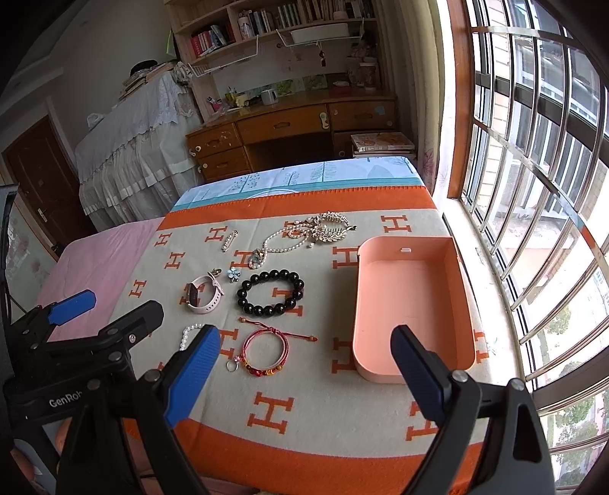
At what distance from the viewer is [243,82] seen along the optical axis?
1248mm

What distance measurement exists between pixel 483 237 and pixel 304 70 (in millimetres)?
1454

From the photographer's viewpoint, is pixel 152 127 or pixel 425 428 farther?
pixel 152 127

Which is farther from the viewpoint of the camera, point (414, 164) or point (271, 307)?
point (414, 164)

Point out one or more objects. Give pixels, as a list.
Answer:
- barred window (533, 152)

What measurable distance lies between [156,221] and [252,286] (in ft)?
2.551

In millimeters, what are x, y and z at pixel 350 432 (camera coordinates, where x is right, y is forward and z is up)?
(47, 190, -175)

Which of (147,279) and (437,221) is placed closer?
(437,221)

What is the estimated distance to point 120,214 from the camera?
1432mm

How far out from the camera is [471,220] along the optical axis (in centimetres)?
78.7

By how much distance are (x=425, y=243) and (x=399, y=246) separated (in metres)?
0.036

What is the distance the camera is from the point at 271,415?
217 millimetres

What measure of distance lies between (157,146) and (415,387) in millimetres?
1585

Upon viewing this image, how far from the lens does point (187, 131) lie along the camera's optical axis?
3.917ft

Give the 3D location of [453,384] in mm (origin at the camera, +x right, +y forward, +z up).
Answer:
(54, 64, -44)

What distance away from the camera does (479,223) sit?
74.6 cm

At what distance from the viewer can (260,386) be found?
24.2 centimetres

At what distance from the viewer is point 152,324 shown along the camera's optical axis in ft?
0.402
